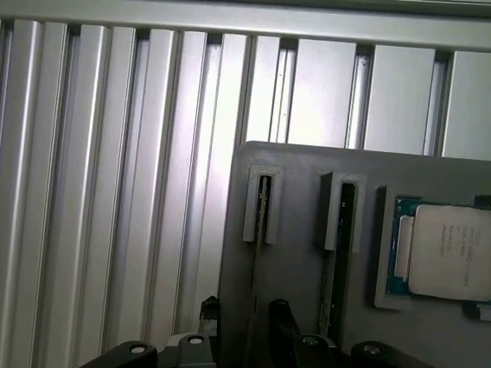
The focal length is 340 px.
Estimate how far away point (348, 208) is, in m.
0.148
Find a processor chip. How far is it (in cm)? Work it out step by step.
Pixel: (452, 241)
Edges: (449, 298), (455, 207)
Apparent size = sqrt((455 - 449)^2 + (298 - 207)^2) = 91 px
Physical size: about 4.1 cm
Distance = focal length * physical size / apparent size = 340 * 4.1 / 91 = 15.3 cm
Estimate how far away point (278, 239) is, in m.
0.172
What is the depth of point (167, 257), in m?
0.182
